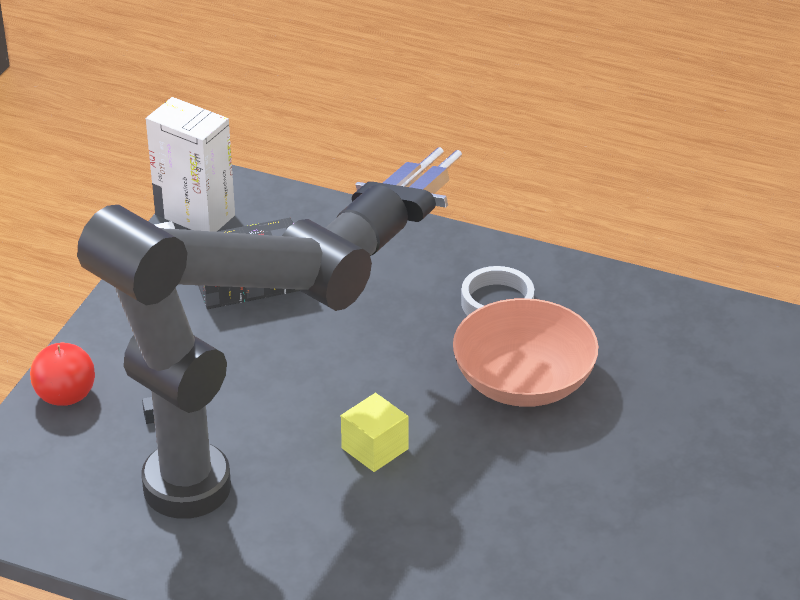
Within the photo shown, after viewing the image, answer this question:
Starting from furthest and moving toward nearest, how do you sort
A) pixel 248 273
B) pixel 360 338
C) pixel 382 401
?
pixel 360 338 → pixel 382 401 → pixel 248 273

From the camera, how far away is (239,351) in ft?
8.824

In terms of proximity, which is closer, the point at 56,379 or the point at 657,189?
the point at 56,379

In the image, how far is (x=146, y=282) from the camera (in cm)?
219.9

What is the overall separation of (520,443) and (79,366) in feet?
1.774

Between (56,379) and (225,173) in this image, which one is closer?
(56,379)

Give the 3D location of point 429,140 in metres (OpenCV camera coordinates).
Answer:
(0.058, -0.315, 4.208)

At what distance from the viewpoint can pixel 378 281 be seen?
2.794 metres

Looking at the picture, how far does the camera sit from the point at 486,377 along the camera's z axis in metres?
2.642

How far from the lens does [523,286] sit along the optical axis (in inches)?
108.78

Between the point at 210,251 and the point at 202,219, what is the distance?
0.582m

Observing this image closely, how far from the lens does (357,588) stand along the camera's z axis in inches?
93.86

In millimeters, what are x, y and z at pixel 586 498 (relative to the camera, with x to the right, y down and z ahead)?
(218, 232, 2490)

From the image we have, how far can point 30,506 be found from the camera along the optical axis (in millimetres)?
2483

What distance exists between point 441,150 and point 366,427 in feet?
1.219

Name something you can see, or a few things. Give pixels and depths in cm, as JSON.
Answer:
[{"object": "block", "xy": [374, 432], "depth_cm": 249.4}, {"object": "box", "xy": [191, 166], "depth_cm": 280.3}]

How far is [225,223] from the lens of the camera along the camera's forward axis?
9.472 ft

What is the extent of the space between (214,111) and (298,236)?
1897 millimetres
